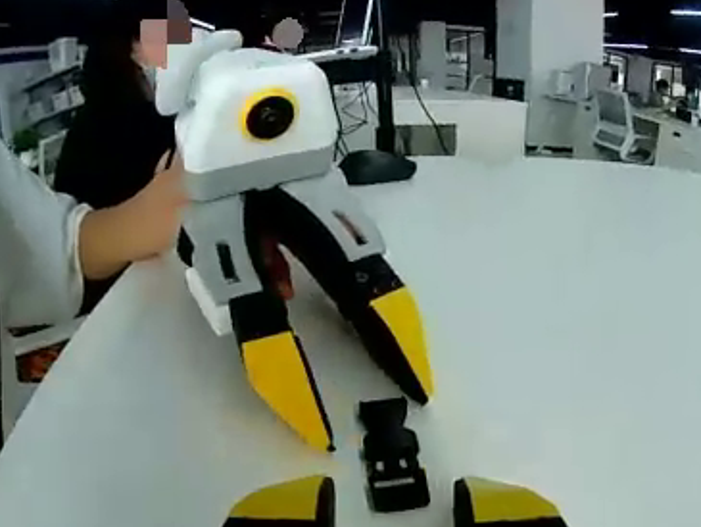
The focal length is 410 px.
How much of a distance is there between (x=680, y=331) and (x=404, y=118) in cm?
179.8

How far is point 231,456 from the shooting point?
0.472ft

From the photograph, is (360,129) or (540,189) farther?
(360,129)

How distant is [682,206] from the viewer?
0.382 metres

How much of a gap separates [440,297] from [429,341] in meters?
0.043

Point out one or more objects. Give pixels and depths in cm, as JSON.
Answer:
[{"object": "buckle", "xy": [394, 456], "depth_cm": 12.8}]

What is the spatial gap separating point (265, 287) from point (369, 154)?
35.7cm

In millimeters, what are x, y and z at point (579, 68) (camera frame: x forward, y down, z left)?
(3034, -1919, -2070)

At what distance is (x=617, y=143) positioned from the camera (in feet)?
7.708

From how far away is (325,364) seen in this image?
0.191 meters

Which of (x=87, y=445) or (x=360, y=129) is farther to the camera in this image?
(x=360, y=129)

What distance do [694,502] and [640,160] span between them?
2.987m

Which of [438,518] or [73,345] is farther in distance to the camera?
[73,345]

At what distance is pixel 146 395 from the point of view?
17.9cm

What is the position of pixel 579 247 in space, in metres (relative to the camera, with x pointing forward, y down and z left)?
(0.286, -0.017, -0.182)

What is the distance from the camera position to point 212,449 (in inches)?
5.82

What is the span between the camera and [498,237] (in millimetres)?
309

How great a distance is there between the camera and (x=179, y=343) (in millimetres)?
218
